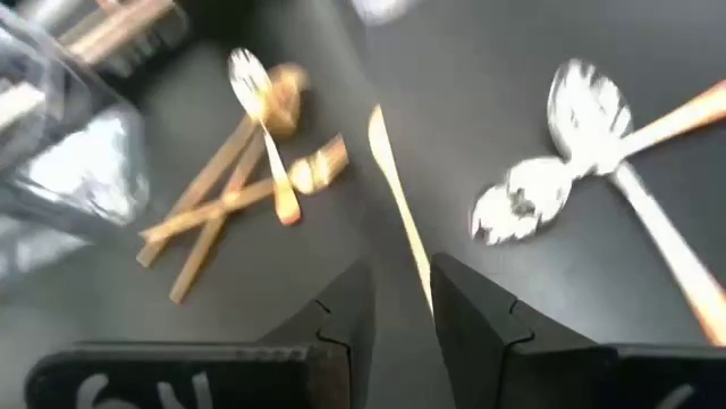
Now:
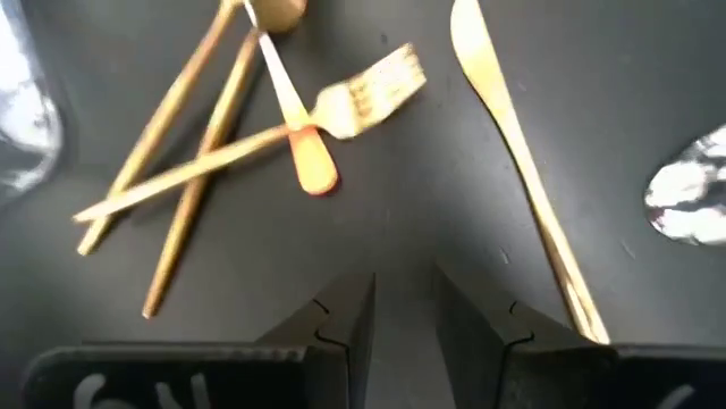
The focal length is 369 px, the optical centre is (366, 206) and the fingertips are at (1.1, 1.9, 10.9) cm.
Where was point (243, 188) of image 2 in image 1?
[245, 223]
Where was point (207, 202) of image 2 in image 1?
[223, 236]
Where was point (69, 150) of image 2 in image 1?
[152, 204]
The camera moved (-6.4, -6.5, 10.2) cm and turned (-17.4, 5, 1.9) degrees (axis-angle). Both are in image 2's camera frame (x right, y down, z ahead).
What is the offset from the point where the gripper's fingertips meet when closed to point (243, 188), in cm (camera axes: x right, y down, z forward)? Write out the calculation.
In image 1: (245, 223)
Lens distortion: small
Corrected for the turn = (245, 223) rotated by (17.4, -5, -1.9) degrees = (202, 112)
Parallax in y = 112 - 188 = -76 px
Pixels from centre = 112 - 206 = -94 px
Depth = (focal length · move down - pixels from centre · move ahead) / parallax = (369 · (-6.5) - (-94) · 10.2) / (-76) = (-2398.5 - (-958.8)) / (-76) = -1439.7 / (-76) = 18.9 cm
Right of the camera = (x - centre x) · depth / focal length = (243 - 366) · 18.9 / 369 = -6.3 cm
Down from the camera = (y - centre y) · depth / focal length = (188 - 206) · 18.9 / 369 = -0.9 cm
From the fingertips = (right, down, depth) - fingertips = (-6.3, -0.9, 18.9) - (1.1, 1.9, 10.9) = (-7.4, -2.8, 8.0) cm
Would the fingertips close on that exact spot? no
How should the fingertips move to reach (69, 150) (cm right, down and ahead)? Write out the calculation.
In image 1: (152, 204)
Lens distortion: small
Corrected for the turn = (152, 204) rotated by (17.4, -5, -1.9) degrees = (93, 93)
Parallax in y = 93 - 150 = -57 px
Pixels from centre = 93 - 206 = -113 px
Depth = (focal length · move down - pixels from centre · move ahead) / parallax = (369 · (-6.5) - (-113) · 10.2) / (-57) = (-2398.5 - (-1152.6)) / (-57) = -1245.9 / (-57) = 21.9 cm
Right of the camera ≈ -17.9 cm
Down from the camera ≈ -3.4 cm
From the fingertips = (right, down, depth) - fingertips = (-17.9, -3.4, 21.9) - (1.1, 1.9, 10.9) = (-19.0, -5.3, 11.0) cm
Would the fingertips close on that exact spot? no
